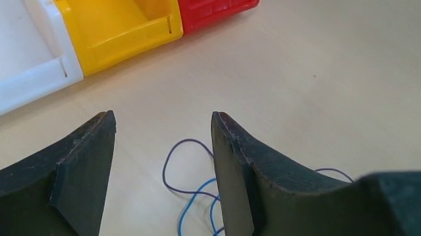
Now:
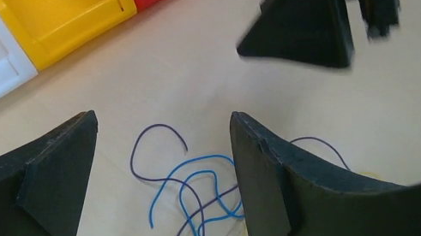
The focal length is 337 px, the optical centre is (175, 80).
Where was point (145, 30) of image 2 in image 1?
[184, 53]
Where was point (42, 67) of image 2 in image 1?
[89, 73]
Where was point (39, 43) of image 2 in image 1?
[92, 49]
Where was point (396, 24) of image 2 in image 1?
moved
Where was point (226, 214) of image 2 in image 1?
hidden
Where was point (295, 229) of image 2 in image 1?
on the gripper
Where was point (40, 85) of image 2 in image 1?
[80, 90]
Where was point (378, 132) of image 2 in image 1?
hidden
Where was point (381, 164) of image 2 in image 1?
hidden
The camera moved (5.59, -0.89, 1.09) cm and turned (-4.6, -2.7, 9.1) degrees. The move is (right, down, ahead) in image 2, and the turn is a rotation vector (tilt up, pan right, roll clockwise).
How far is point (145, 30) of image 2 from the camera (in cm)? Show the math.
In image 1: (184, 53)
Lens distortion: small
Without the rotation = (184, 53) rotated by (4.6, 2.7, -9.1) degrees = (193, 23)
Shift in x = 193 − 145 = 48 px
Pixels from centre = 193 − 175 = 18 px
Depth = (focal length × move right − pixels from centre × move ahead) ÷ shift = (337 × 5.59 − 18 × 1.09) ÷ 48 = (1883.83 − 19.62) ÷ 48 = 1864.21 ÷ 48 = 38.8 cm
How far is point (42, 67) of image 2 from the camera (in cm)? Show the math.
In image 1: (89, 73)
Lens distortion: small
Without the rotation = (89, 73) rotated by (4.6, 2.7, -9.1) degrees = (103, 59)
Shift in x = 103 − 42 = 61 px
Pixels from centre = 103 − 175 = -72 px
Depth = (focal length × move right − pixels from centre × move ahead) ÷ shift = (337 × 5.59 − (-72) × 1.09) ÷ 61 = (1883.83 − (-78.48)) ÷ 61 = 1962.31 ÷ 61 = 32.2 cm
